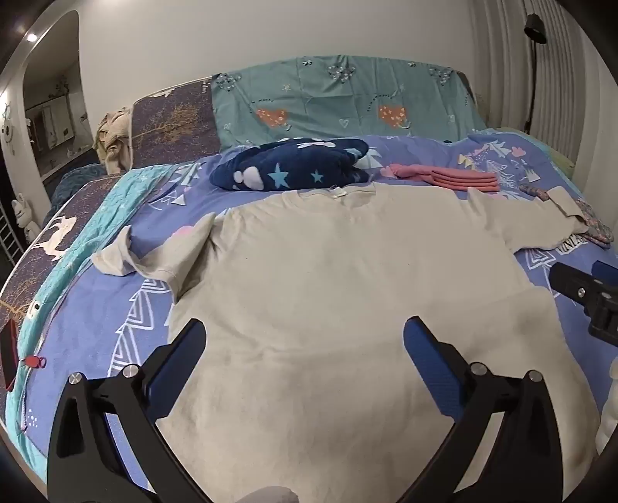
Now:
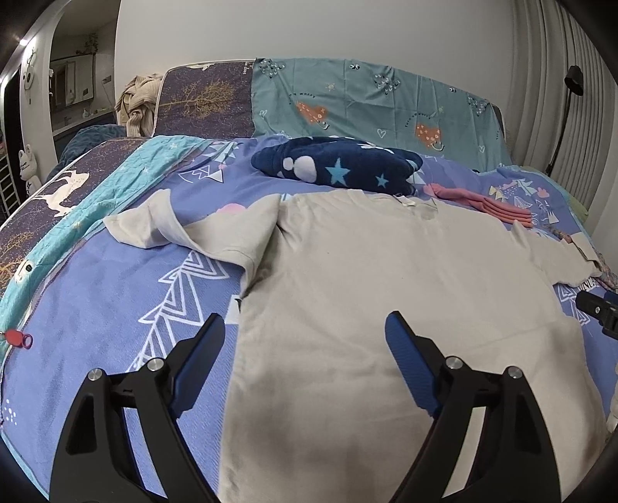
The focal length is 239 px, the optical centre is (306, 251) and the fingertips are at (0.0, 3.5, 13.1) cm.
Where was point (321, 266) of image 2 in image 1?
[237, 271]
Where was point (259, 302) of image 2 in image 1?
[183, 307]
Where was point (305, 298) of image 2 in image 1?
[218, 300]
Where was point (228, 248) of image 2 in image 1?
[159, 269]
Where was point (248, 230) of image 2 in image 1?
[178, 251]
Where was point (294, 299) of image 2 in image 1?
[212, 302]
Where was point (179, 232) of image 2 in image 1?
[134, 261]
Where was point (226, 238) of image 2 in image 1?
[165, 260]
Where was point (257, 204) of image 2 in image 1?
[197, 224]
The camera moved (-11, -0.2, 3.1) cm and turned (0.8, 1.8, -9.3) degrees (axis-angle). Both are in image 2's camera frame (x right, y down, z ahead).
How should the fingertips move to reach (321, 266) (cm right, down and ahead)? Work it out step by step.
Same point in image 1: (237, 271)
Lens distortion: small
Corrected for the turn = (237, 271) rotated by (-0.8, -1.8, 9.3) degrees = (226, 262)
Disparity in x = 226 - 321 = -95 px
Pixels from centre = 226 - 306 = -80 px
Depth = (focal length · move right - pixels from centre · move ahead) / disparity = (239 · (-11) - (-80) · 3.1) / (-95) = (-2629 - (-248)) / (-95) = -2381 / (-95) = 25.1 cm
Right of the camera = (x - centre x) · depth / focal length = (321 - 306) · 25.1 / 239 = 1.6 cm
Down from the camera = (y - centre y) · depth / focal length = (266 - 251) · 25.1 / 239 = 1.6 cm
Offset = (right, down, depth) - fingertips = (1.6, 1.6, 25.1) - (0.0, 3.5, 13.1) = (1.6, -1.9, 12.0) cm
Between the fingers? no
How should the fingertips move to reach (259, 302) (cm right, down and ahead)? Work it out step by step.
Same point in image 1: (183, 307)
Lens distortion: too large to triangulate
Depth ≈ 19.9 cm
Right of the camera = (x - centre x) · depth / focal length = (259 - 306) · 19.9 / 239 = -3.9 cm
Down from the camera = (y - centre y) · depth / focal length = (302 - 251) · 19.9 / 239 = 4.2 cm
Offset = (right, down, depth) - fingertips = (-3.9, 4.2, 19.9) - (0.0, 3.5, 13.1) = (-3.9, 0.7, 6.8) cm
Between the fingers? no
